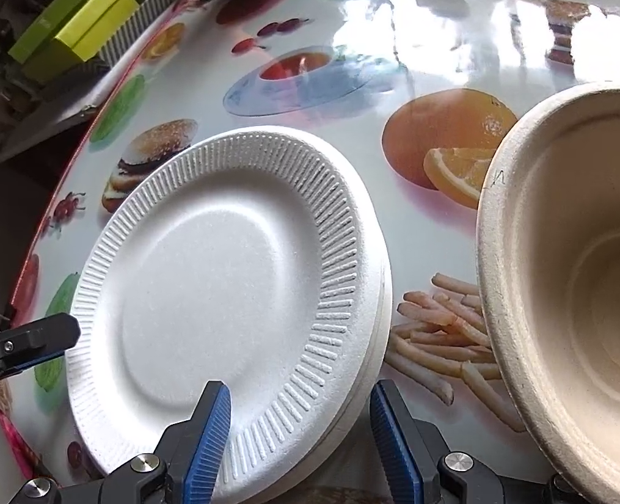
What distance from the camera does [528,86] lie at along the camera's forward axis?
0.503 feet

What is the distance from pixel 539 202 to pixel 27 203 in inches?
48.21

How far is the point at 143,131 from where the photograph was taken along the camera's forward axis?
11.36 inches

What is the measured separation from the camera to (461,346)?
0.393ft

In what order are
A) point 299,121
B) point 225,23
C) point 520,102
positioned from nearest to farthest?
point 520,102, point 299,121, point 225,23

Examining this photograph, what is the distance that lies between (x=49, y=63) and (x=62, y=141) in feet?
1.307

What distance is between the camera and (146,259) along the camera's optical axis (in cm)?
18.8

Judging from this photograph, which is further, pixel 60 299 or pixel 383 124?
pixel 60 299

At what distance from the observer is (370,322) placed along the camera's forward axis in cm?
11.0

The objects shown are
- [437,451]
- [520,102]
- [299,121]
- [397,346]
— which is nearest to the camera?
[437,451]

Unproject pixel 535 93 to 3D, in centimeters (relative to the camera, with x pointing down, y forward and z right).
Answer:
(-8.1, 15.0, 11.1)

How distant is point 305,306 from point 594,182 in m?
0.114

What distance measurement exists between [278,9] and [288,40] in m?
0.070

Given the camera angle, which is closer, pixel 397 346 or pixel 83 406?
pixel 397 346

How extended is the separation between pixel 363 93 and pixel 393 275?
10.9 cm

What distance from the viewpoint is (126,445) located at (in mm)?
137

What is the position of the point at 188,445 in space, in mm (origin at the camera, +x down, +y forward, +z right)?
(47, 79, -30)

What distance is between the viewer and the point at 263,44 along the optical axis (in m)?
0.268

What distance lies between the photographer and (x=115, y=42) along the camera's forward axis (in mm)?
447

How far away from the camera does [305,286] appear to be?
0.446 ft

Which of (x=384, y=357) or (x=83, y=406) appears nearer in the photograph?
(x=384, y=357)

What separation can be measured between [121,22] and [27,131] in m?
0.342

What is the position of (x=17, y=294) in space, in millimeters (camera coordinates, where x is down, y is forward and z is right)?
(34, 294, -295)
